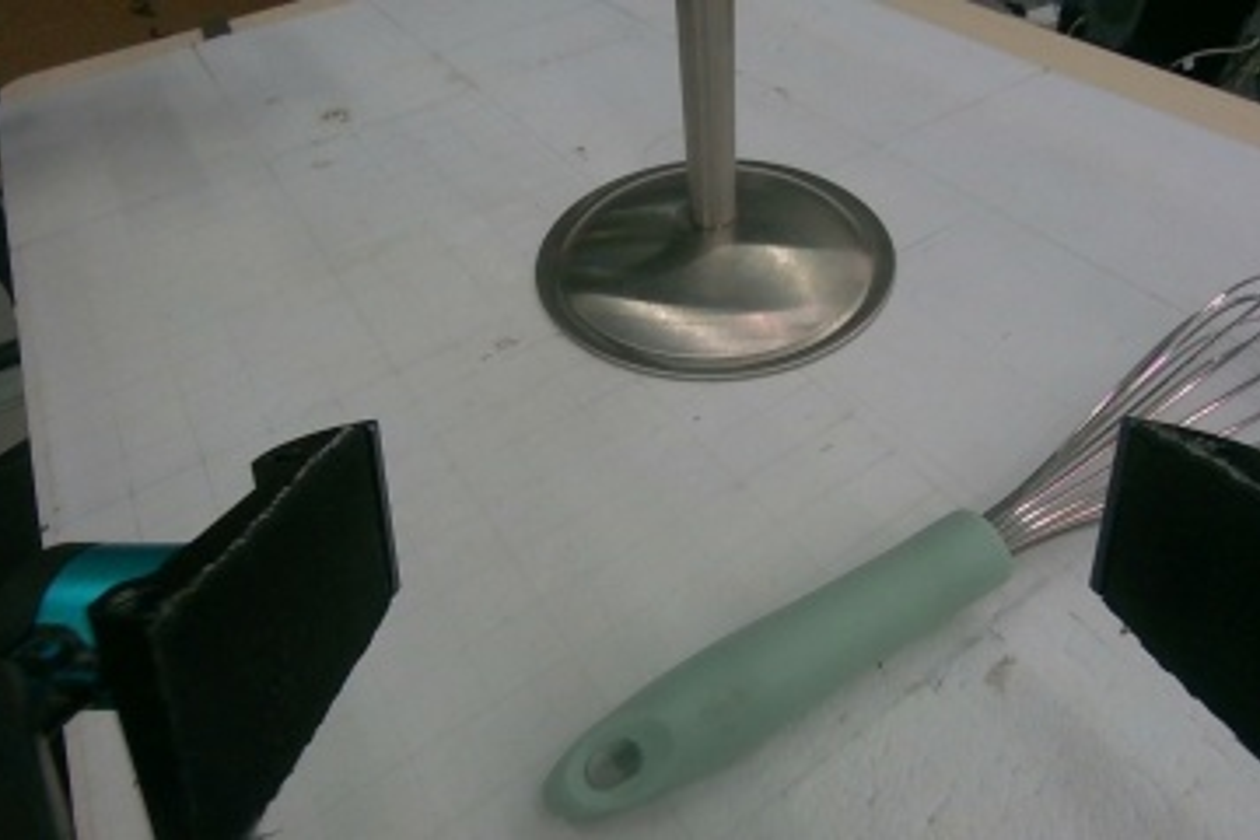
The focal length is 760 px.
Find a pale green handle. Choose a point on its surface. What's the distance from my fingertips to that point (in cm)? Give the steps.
Where the fingertips would meet: at (720, 463), depth ≈ 11.2 cm
Pale green handle: at (768, 673), depth ≈ 17.7 cm
Ahead = object depth − fingertip depth = 17.7 − 11.2 = 6.5 cm
Right of the fingertips ≈ 1.6 cm
Down from the fingertips ≈ 5.3 cm
Total distance = √(ahead² + right² + down²) = √(6.5² + 1.6² + 5.3²) = 8.5 cm
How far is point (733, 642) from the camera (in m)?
0.184
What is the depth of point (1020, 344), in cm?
27.2
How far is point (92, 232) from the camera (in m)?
0.366
